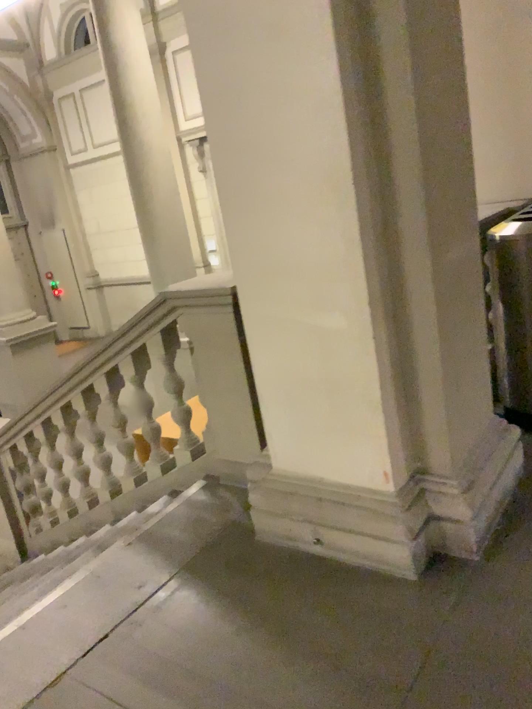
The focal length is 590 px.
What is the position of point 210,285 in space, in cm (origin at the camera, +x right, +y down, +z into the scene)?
(-24, -28, 266)

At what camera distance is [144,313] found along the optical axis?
310 cm

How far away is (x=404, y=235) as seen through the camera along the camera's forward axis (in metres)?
1.97

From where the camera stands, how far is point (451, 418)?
209cm

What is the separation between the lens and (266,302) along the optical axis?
7.09 ft

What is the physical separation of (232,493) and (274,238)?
137 centimetres

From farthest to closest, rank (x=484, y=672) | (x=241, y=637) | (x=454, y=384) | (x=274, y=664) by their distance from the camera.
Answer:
1. (x=454, y=384)
2. (x=241, y=637)
3. (x=274, y=664)
4. (x=484, y=672)

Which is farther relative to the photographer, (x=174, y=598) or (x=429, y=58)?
(x=174, y=598)

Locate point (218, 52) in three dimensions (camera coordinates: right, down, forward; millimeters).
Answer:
(-151, -971, 1951)

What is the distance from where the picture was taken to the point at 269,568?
225 centimetres

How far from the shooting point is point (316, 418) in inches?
86.6

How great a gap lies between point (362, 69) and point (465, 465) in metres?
1.42

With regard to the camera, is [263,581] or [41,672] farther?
[263,581]

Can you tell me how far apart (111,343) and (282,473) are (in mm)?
1385

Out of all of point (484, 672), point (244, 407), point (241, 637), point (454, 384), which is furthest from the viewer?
point (244, 407)

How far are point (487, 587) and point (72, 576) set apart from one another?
5.32 ft

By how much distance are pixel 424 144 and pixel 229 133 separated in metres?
0.65

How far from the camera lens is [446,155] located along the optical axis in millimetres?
2021

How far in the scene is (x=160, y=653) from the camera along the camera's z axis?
1918 millimetres

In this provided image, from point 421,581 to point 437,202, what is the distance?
1.29 metres

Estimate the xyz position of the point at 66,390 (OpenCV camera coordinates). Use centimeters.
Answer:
(-122, 27, 364)

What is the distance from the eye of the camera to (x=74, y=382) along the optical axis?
360 centimetres

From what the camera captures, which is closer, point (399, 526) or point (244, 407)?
point (399, 526)
